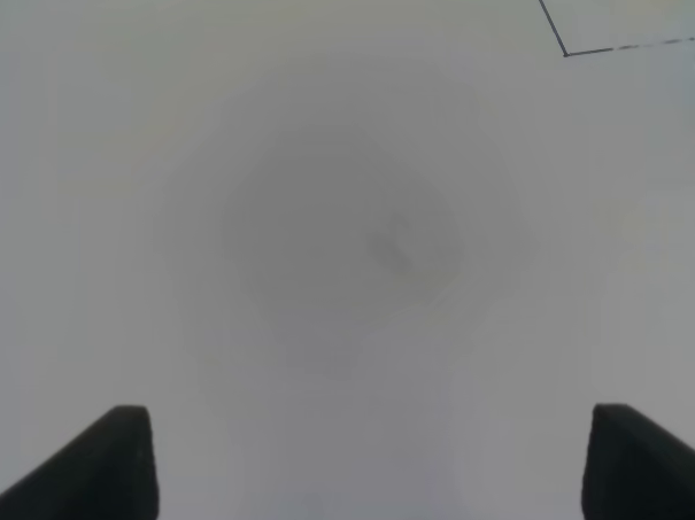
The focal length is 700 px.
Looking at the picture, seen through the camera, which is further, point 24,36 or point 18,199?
point 24,36

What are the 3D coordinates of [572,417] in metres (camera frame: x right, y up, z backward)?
(0.114, -0.080, -0.357)

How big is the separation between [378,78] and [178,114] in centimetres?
14.5

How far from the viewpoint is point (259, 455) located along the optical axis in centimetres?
35.7

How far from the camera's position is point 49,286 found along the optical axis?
1.389ft

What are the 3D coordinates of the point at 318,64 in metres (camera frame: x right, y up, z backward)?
(-0.021, 0.145, -0.516)

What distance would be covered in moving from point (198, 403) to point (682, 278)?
0.277m

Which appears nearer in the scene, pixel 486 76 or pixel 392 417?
pixel 392 417

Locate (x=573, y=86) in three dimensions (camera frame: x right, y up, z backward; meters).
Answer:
(0.157, 0.120, -0.486)

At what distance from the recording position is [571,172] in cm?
44.4

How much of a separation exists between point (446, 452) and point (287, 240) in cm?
15.9

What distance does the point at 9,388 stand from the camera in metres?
0.387

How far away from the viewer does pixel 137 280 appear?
16.59 inches

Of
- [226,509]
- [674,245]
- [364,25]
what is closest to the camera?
[226,509]

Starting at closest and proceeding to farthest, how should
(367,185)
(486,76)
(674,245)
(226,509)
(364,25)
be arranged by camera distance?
(226,509) < (674,245) < (367,185) < (486,76) < (364,25)

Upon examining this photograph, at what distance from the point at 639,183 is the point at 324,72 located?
0.754 ft

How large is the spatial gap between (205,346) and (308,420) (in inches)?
2.95

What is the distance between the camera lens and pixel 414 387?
1.219 ft

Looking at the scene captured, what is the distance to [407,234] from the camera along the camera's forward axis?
0.426m

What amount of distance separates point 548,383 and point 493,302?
0.179ft

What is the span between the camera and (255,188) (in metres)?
0.455

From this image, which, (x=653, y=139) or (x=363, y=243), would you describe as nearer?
(x=363, y=243)

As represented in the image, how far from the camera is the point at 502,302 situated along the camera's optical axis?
1.299 feet
